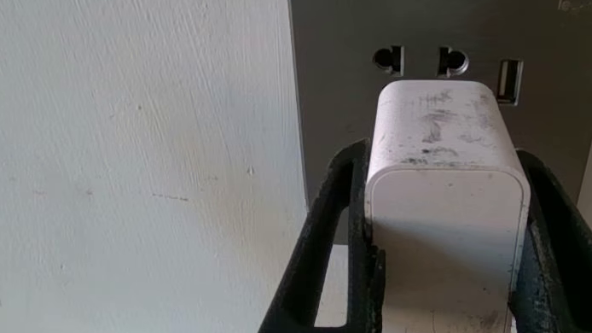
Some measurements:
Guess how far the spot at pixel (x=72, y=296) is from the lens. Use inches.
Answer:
Approx. 9.4 inches
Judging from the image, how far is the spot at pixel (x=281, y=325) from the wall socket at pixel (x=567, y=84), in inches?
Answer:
Approx. 4.5 inches
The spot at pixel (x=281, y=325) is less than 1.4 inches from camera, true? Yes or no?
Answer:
No
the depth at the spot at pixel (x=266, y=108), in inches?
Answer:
Approx. 7.1 inches
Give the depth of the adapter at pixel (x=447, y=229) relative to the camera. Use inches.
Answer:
Approx. 3.9 inches
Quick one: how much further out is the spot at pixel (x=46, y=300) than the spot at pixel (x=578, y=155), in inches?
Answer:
Approx. 3.3 inches
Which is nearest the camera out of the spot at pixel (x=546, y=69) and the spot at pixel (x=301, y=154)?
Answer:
The spot at pixel (x=546, y=69)
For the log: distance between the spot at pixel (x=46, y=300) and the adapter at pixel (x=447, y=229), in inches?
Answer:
Approx. 7.7 inches
